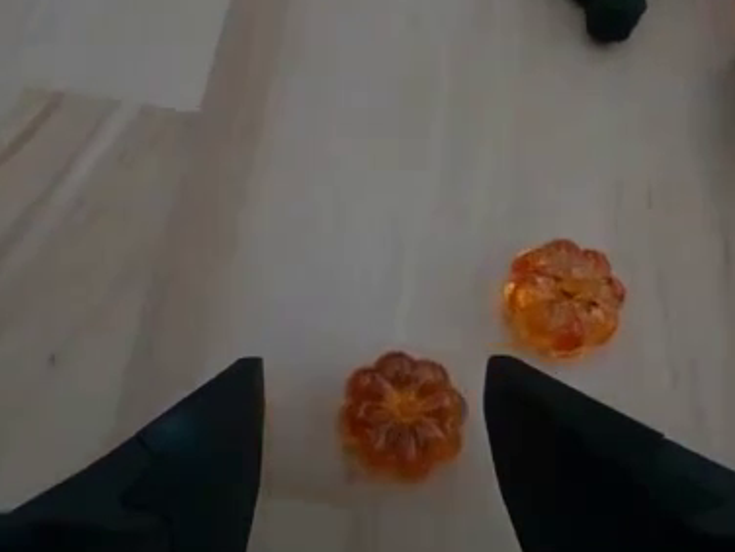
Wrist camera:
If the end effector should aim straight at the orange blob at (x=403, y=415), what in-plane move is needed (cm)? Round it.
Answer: right: 1, down: 1
